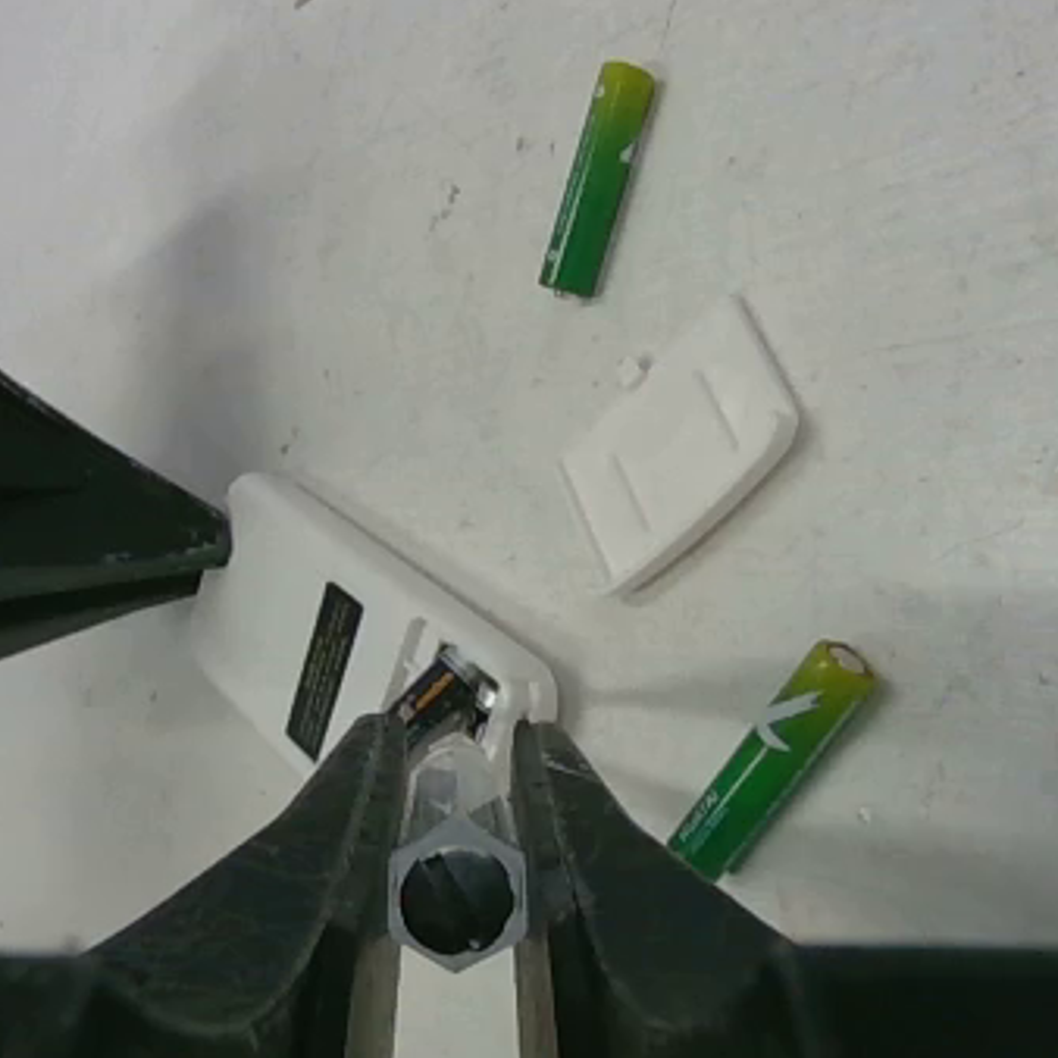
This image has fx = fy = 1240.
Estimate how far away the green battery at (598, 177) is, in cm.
22.3
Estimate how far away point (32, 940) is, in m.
0.437
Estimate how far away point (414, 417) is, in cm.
28.2
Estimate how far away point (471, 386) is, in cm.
26.5
